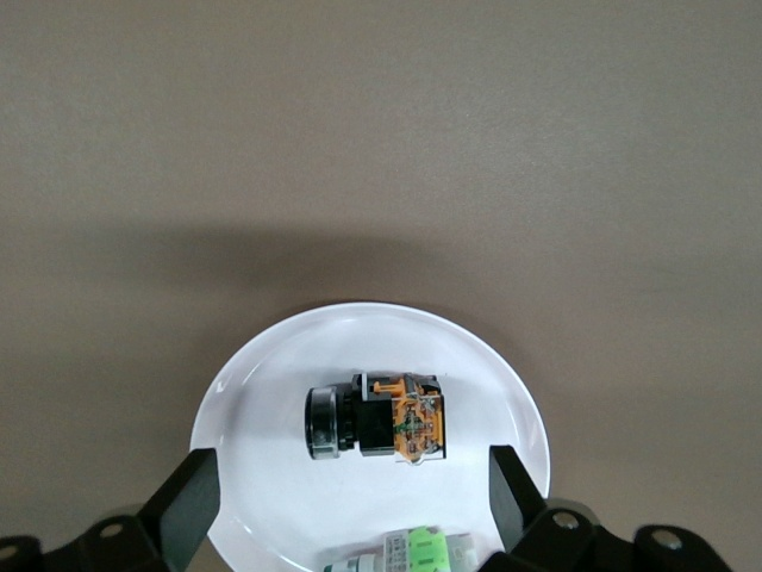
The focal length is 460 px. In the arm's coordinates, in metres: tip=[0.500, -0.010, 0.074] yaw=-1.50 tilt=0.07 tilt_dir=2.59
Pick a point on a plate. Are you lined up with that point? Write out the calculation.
Plate: at (294, 511)
Going straight down, the gripper lands at: (364, 394)
Error right in the picture ≈ -0.042 m
Error up in the picture ≈ -0.079 m
Picture right, in the arm's axes = (cos(yaw), sin(yaw)) = (cos(-1.50), sin(-1.50)) = (0.071, -0.997)
Picture up, in the arm's axes = (-sin(yaw), cos(yaw)) = (0.997, 0.071)
Move = error right × picture right + error up × picture up = -0.042 × (0.071, -0.997) + (-0.079) × (0.997, 0.071) = (-0.082, 0.036) m
Target = tip + move = (0.500, -0.010) + (-0.082, 0.036) = (0.418, 0.026) m
Distance to move = √((-0.082)² + 0.036²) = 0.090 m
Lined up (within 0.02 m)? 0.090 ≥ 0.02, so no
